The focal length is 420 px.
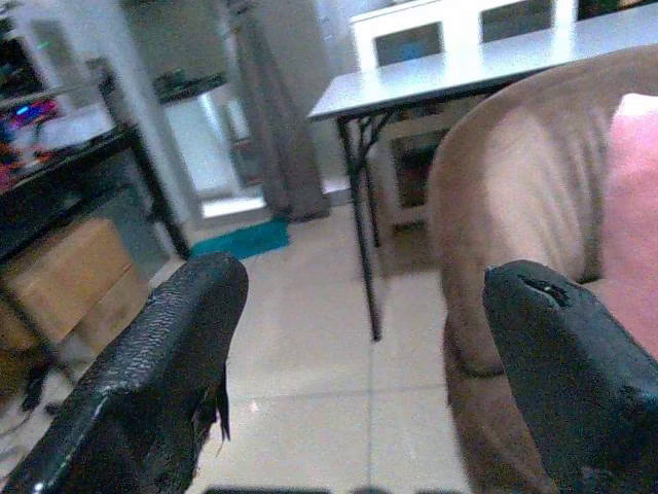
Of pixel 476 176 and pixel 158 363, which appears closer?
pixel 158 363

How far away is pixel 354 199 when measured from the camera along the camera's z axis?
104.3 centimetres

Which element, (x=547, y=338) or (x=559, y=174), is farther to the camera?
(x=559, y=174)

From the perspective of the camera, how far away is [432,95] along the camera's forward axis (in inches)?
35.34

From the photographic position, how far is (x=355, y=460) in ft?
3.101

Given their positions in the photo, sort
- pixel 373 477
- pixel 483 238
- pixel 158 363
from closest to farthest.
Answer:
pixel 158 363, pixel 483 238, pixel 373 477

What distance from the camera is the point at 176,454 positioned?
2.62 inches

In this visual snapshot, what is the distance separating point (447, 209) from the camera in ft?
1.966

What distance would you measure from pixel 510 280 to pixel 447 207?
532mm

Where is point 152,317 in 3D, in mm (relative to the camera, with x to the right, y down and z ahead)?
(-30, 12, 69)

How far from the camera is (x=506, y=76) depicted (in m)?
0.862

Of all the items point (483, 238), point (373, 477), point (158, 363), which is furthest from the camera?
point (373, 477)

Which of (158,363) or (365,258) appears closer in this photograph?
(158,363)

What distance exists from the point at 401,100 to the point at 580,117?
1.143 feet

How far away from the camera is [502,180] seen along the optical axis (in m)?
0.622

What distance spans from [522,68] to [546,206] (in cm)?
39.1

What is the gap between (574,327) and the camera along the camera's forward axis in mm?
70

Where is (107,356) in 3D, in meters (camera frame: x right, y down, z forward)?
(-0.036, 0.017, 0.066)

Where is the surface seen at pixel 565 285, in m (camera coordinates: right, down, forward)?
(0.044, 0.008, 0.080)

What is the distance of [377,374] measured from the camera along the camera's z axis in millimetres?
1146

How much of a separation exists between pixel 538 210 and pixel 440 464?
58.4 cm

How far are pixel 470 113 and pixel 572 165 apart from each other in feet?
0.626

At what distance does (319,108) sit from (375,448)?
0.794m
